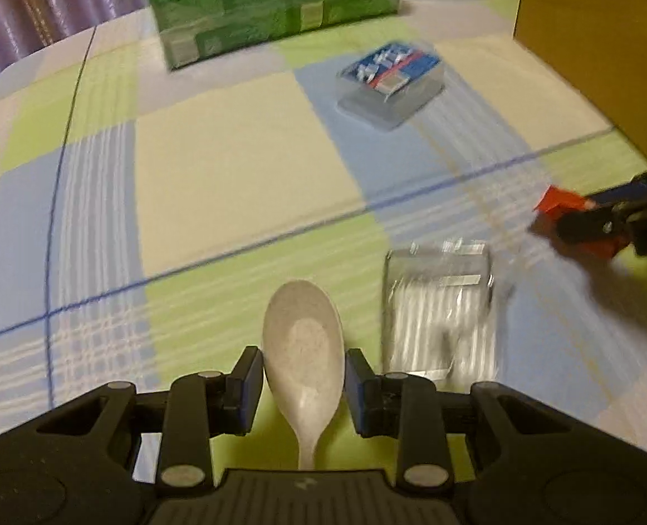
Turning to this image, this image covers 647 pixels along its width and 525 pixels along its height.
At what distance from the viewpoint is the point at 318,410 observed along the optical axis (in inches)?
5.79

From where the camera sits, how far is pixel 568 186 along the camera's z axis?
0.27 metres

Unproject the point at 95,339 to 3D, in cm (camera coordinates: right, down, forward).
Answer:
(-13.3, 4.6, 21.5)

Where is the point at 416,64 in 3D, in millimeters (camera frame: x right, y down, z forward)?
(75, -156, 297)

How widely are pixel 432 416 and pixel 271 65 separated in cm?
35.1

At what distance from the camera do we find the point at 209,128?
0.31 m

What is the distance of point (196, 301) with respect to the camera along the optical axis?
8.95 inches

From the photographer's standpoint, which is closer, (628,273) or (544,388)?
(544,388)

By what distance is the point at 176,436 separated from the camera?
0.237 ft

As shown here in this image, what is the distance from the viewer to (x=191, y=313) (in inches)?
8.77

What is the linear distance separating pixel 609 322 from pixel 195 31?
0.41 m

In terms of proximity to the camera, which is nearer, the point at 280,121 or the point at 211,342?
the point at 211,342

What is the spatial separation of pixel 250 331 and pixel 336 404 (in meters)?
0.08

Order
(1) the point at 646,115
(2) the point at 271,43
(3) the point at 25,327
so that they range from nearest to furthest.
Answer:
(3) the point at 25,327 < (1) the point at 646,115 < (2) the point at 271,43

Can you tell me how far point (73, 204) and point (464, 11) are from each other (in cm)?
47.0

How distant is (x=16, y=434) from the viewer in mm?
59

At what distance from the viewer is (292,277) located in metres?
0.23

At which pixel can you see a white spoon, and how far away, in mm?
(305, 347), 157 mm
